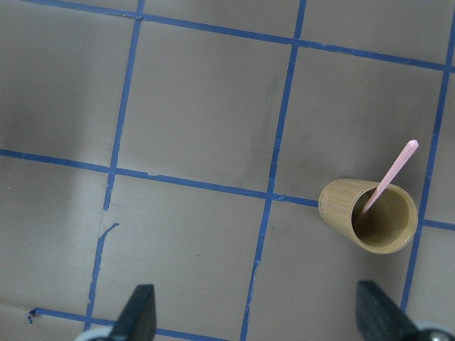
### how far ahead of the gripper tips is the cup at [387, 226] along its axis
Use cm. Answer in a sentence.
The cup at [387, 226] is 26.5 cm ahead.

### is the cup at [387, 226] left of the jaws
No.

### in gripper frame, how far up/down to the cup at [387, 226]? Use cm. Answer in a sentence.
Go 4.1 cm down.

